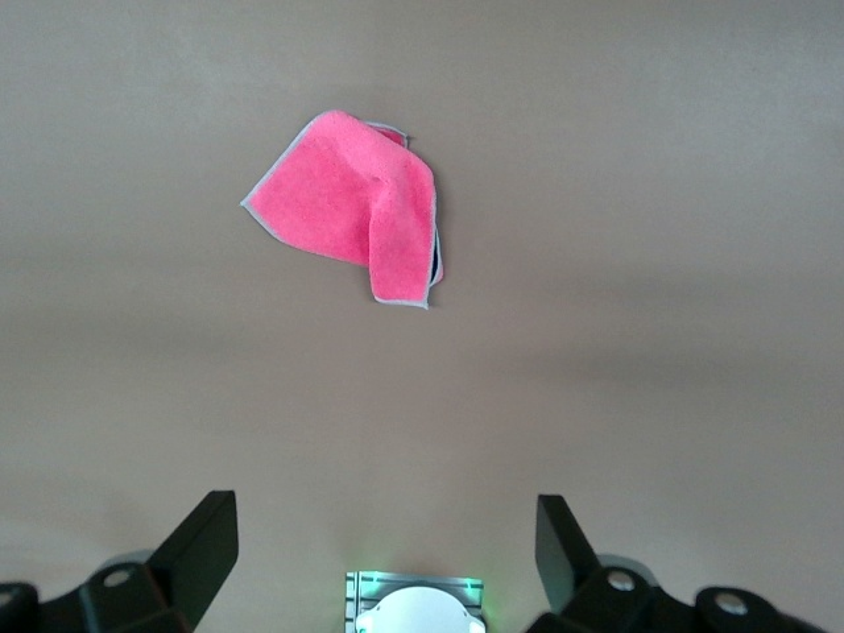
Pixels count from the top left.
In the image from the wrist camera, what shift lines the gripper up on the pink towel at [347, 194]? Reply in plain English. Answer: Move 6.9 cm left and 14.8 cm up to align with the pink towel.
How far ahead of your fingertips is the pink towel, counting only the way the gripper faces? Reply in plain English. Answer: Roughly 40.9 cm.
